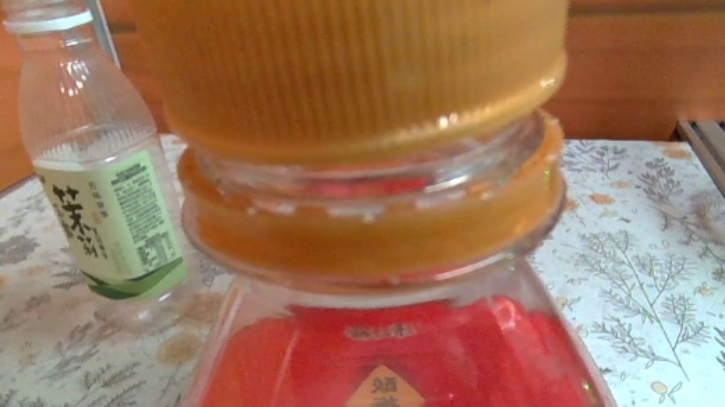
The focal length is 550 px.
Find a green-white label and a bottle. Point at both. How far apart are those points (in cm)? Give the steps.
Green-white label: at (110, 209), depth ~ 30.4 cm
Bottle: at (91, 142), depth ~ 29.1 cm
Difference in the image plane ~ 3.5 cm
Depth difference = 30.4 - 29.1 = 1.3 cm
Total distance = sqrt(difference in the image plane**2 + depth difference**2) = sqrt(3.5**2 + 1.3**2) = 3.7 cm
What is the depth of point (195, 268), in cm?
39.5
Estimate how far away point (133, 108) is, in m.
0.306
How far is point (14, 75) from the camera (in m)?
0.624
